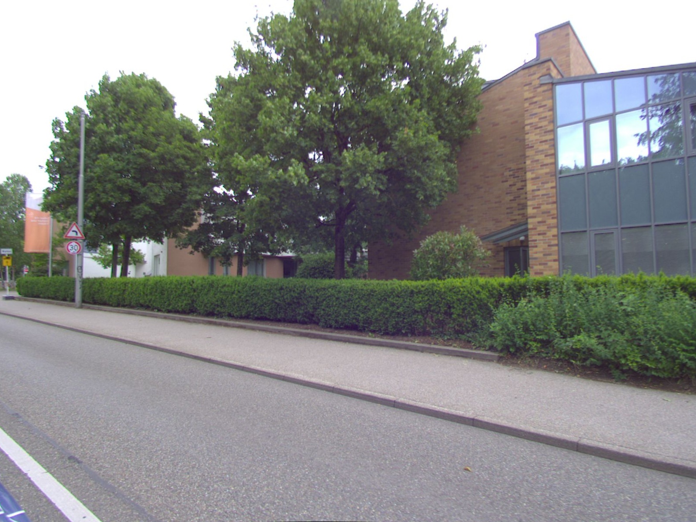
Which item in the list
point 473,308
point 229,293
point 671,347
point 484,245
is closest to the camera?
point 671,347

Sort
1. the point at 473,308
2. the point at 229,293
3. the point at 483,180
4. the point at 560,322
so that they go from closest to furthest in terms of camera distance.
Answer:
the point at 560,322 → the point at 473,308 → the point at 229,293 → the point at 483,180

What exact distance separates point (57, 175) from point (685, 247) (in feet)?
82.3

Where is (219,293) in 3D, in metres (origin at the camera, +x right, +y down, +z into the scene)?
(-3.99, 0.99, 13.24)

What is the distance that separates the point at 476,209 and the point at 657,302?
9.29 m

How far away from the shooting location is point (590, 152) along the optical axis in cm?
1204

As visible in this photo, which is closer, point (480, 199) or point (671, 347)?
point (671, 347)

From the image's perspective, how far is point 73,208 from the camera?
20509mm

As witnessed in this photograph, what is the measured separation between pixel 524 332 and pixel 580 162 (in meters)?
6.87

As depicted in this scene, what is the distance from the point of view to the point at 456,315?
8.67m

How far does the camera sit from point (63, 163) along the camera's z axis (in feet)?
67.1

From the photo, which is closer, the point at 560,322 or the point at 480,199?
the point at 560,322

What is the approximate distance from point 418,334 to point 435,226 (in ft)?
25.9

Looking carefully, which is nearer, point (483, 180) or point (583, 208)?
point (583, 208)

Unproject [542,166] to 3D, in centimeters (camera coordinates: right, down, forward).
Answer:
(552, -260, 1268)

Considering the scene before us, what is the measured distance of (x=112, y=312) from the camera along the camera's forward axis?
17190 millimetres

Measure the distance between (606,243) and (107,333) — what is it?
526 inches

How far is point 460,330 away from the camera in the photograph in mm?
8917

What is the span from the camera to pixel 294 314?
1147cm

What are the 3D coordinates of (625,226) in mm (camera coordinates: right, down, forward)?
(7046, -843, 11466)

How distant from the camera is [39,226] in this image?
28.4 m

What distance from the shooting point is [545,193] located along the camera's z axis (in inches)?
496

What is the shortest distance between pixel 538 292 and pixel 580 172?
544cm
